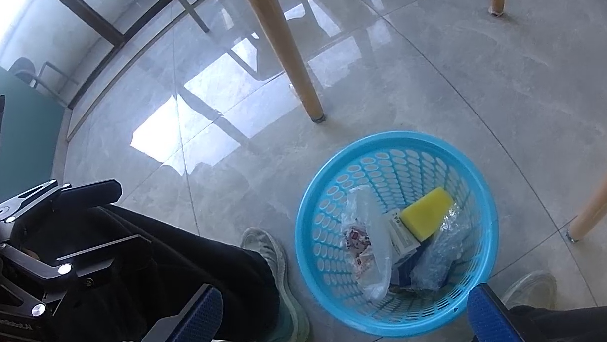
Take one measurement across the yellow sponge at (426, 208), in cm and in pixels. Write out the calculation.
Physical size ≈ 5.5 cm
Endpoints: (419, 198), (439, 227)
Apparent size = √((439 - 419)² + (227 - 198)²) = 35 px
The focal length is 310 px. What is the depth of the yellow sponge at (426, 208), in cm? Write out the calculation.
Distance from the camera = focal length · physical size / apparent size = 310 · 5.5 / 35 = 48.7 cm
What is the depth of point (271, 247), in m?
0.667
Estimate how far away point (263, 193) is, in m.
0.762
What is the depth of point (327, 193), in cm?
45.4
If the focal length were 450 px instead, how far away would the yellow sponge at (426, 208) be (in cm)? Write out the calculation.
Distance from the camera = focal length · physical size / apparent size = 450 · 5.5 / 35 = 70.7 cm
